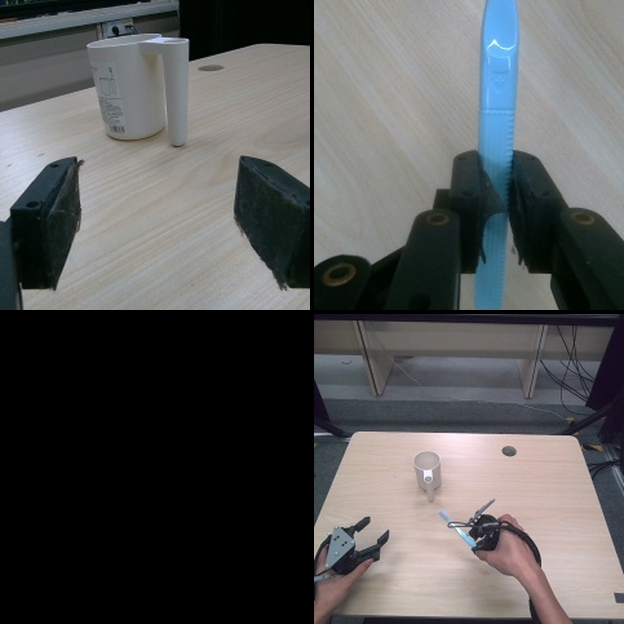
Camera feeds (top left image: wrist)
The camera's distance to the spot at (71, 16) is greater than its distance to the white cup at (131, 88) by 1.22 m.
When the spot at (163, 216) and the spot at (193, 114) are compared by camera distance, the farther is the spot at (193, 114).
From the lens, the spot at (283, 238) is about 0.08 m away.
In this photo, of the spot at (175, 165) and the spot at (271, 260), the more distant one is the spot at (175, 165).
